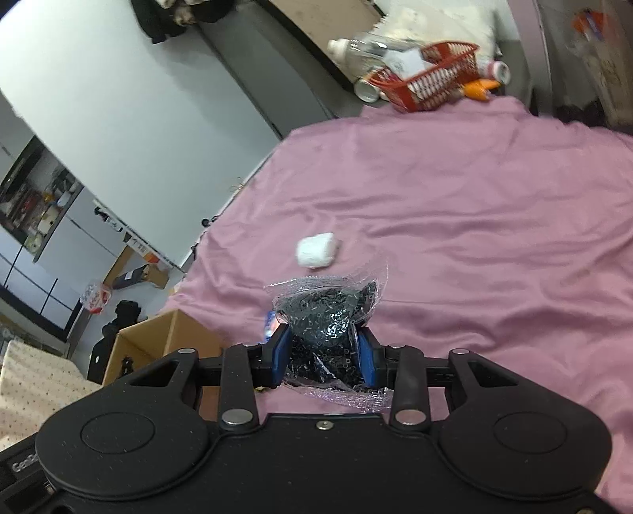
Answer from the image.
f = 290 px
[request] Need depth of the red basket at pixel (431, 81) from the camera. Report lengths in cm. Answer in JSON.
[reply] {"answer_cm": 40.3}
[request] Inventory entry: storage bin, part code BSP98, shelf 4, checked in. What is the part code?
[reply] The part code is BSP98.
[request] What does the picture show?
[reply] A black gripper with blue-lined jaws is at a clear plastic bag of dark material on a pink-covered surface, with a small white wad, assorted items and part of a room beyond.
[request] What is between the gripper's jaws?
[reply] It is a clear plastic bag with dark, shiny material inside.
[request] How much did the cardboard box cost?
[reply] I can't tell the box's cost from a photo.
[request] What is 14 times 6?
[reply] 14 times 6 is 84.
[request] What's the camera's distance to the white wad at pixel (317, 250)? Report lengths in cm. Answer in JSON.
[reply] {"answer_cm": 33.2}
